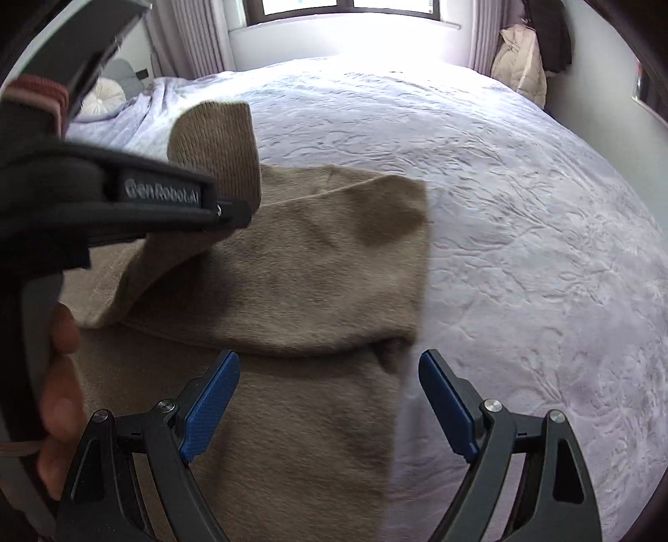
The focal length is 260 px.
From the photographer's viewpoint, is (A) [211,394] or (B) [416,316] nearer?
(A) [211,394]

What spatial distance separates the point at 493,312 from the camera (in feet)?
0.471

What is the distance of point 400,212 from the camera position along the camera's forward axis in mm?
186

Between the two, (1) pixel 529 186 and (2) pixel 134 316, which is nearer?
(2) pixel 134 316

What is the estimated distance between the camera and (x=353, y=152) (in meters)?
0.275

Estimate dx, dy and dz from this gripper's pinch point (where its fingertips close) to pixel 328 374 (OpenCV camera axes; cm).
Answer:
(-0.1, 1.3, 0.4)

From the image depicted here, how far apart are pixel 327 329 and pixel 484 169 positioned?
0.261 m

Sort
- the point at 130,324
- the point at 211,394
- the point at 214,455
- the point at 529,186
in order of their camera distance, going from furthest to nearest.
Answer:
the point at 529,186 > the point at 130,324 > the point at 214,455 > the point at 211,394

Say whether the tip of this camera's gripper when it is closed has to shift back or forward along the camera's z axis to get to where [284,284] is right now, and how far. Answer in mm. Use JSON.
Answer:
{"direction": "forward", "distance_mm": 35}

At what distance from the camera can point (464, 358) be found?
0.128 meters

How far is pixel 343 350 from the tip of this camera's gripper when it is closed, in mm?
9

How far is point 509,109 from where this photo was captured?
0.395 metres

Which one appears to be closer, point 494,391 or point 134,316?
point 494,391

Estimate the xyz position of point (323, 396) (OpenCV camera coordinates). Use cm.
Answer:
(-0.2, 6.0, 12.6)

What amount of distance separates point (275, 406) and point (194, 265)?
0.125 m

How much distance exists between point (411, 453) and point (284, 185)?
248 millimetres

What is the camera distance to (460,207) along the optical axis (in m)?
0.205

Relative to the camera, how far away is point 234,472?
0.332 ft

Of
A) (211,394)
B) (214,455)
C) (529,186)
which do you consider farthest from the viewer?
(529,186)

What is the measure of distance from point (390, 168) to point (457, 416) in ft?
0.806

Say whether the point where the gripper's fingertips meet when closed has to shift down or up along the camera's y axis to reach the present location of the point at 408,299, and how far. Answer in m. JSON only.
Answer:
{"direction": "up", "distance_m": 0.027}

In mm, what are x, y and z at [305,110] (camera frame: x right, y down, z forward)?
(-41, -315, 390)

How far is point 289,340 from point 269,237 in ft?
0.289

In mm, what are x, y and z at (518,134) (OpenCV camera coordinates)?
(326, -255, 292)

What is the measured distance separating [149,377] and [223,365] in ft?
0.318

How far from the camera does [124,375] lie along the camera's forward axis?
140 millimetres

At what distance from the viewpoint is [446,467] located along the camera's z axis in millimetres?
94
